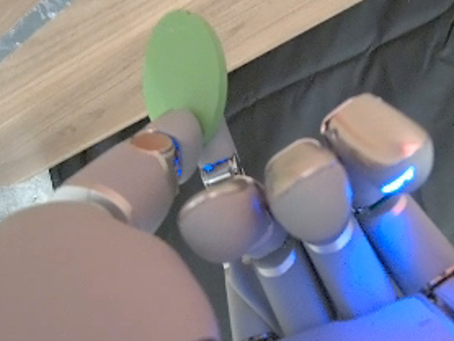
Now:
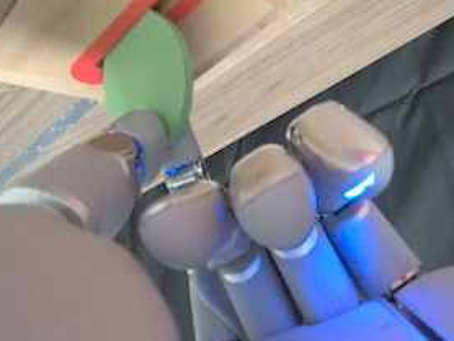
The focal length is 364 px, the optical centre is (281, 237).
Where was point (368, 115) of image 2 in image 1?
[329, 69]
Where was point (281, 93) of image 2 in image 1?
[244, 38]
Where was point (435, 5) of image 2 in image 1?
out of view
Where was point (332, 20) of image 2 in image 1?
out of view
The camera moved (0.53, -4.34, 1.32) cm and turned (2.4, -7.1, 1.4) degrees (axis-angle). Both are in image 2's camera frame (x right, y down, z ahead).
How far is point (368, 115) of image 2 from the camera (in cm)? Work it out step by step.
Match in image 1: (329, 69)
Lens distortion: small, but non-square pixels can throw off triangulation
Depth ≈ 47.4 cm
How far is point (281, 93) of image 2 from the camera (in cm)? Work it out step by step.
Match in image 1: (244, 38)
Lens distortion: small, but non-square pixels can throw off triangulation
Depth ≈ 45.1 cm
